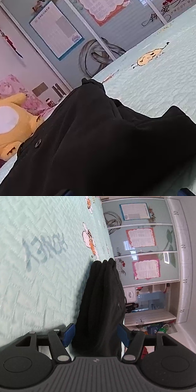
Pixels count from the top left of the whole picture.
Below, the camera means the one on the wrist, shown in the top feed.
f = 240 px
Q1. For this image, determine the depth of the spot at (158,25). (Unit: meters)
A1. Close to 2.30 m.

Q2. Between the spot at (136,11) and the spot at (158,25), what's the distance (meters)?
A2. ~0.28 m

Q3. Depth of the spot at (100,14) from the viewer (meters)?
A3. Somewhere near 2.43 m.

